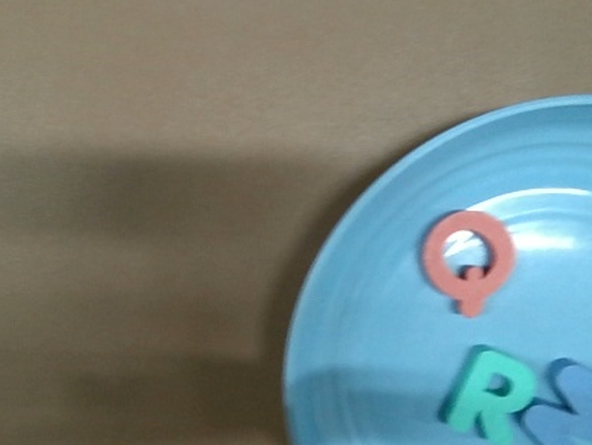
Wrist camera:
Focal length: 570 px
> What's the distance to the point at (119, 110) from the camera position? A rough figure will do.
approx. 21 centimetres
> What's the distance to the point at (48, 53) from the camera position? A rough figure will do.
approx. 21 centimetres
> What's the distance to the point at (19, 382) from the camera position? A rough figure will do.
approx. 22 centimetres
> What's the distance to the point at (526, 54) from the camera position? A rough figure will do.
approx. 20 centimetres
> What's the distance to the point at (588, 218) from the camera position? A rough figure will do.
approx. 20 centimetres
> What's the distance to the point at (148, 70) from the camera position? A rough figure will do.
approx. 21 centimetres
